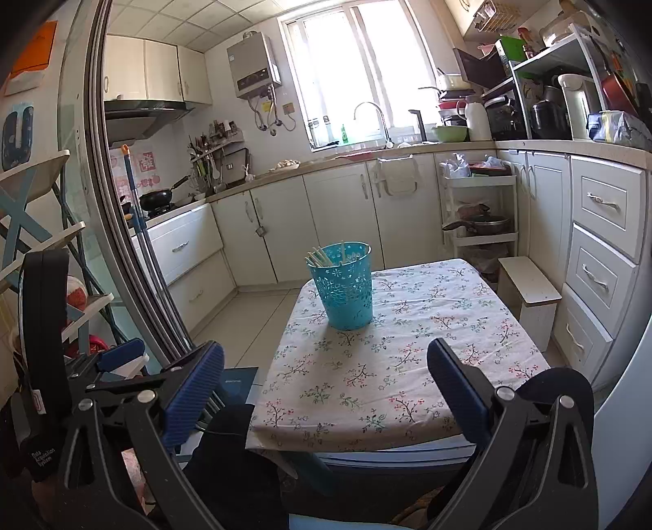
Operator: Estimate depth: pixel (449,456).
Robot: It's roughly 50.9 cm from the lens.
Operator: Tell me how far into the scene pixel (389,160) sits, measured from the camera.
Robot: 107.4 cm or so.
Operator: how far away is pixel (389,160) from pixel (505,126)
Robot: ~80.1 cm
Operator: From where the camera stands, is pixel (366,90) or pixel (454,233) closer?
Robot: Pixel (454,233) is in front.
Operator: need distance pixel (454,233) to pixel (449,456)
Robot: My estimate is 92.9 cm.
Operator: Give me the range from the camera to pixel (234,464).
Robot: 28.5 cm from the camera.
Operator: How far is pixel (234,464) from pixel (317,87)?
Robot: They're about 216.4 cm apart.
Operator: Report the depth value at pixel (505,126).
Robot: It's roughly 96.9 cm from the lens.
